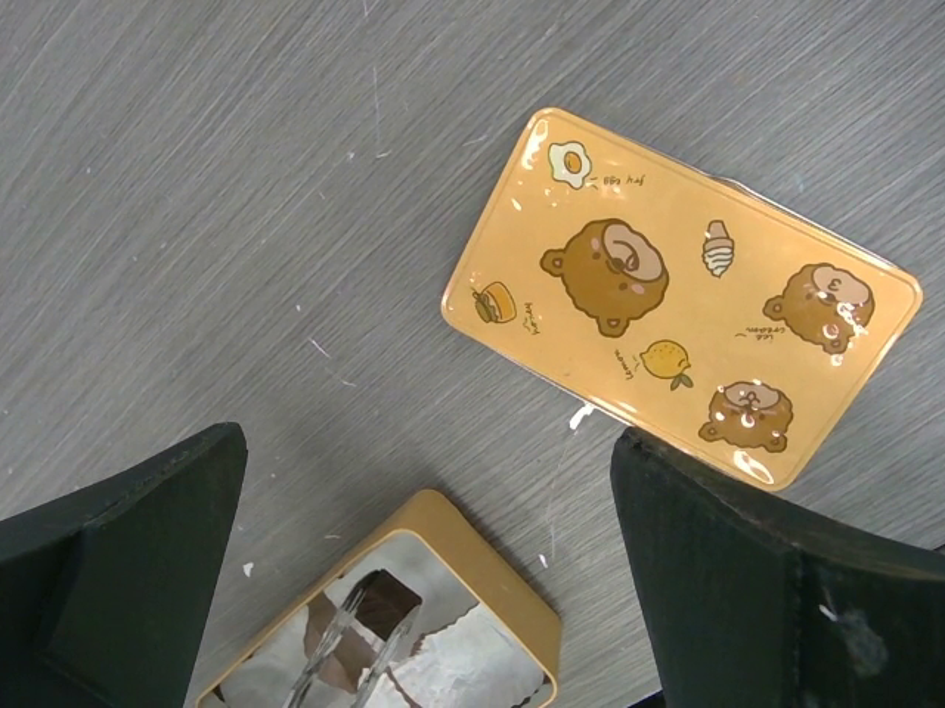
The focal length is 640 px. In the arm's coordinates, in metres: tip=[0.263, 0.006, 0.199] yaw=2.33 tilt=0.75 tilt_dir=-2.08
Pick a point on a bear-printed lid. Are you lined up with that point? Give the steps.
Bear-printed lid: at (675, 298)
Spot straight below the gripper: (523, 343)
Gap right in the image ≈ 0.070 m
Gap up in the image ≈ 0.023 m
Image right, in the arm's axes = (cos(yaw), sin(yaw)) = (cos(2.33), sin(2.33)) = (-0.688, 0.725)
Image up, in the arm's axes = (-sin(yaw), cos(yaw)) = (-0.725, -0.688)
Move = gap right × image right + gap up × image up = 0.070 × (-0.688, 0.725) + 0.023 × (-0.725, -0.688) = (-0.065, 0.035) m
New position = tip + move = (0.263, 0.006) + (-0.065, 0.035) = (0.198, 0.041) m
Distance to move = √((-0.065)² + 0.035²) = 0.074 m
Lined up (within 0.02 m)? 0.074 ≥ 0.02, so no
